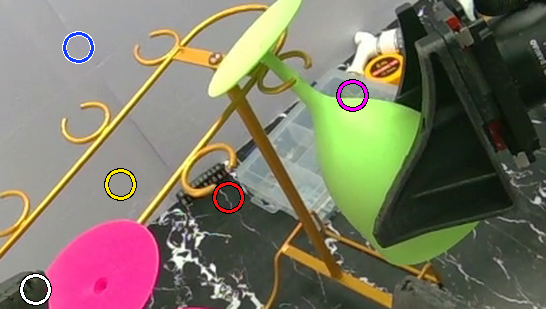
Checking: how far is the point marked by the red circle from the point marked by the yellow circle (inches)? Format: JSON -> {"answer_in": 5.6}
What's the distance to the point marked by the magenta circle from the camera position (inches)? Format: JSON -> {"answer_in": 30.0}
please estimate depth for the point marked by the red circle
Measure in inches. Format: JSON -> {"answer_in": 30.6}
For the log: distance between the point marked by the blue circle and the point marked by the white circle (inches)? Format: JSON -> {"answer_in": 22.2}
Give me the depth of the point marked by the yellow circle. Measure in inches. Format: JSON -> {"answer_in": 29.7}
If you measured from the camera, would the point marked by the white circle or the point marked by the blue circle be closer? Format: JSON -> {"answer": "point marked by the white circle"}
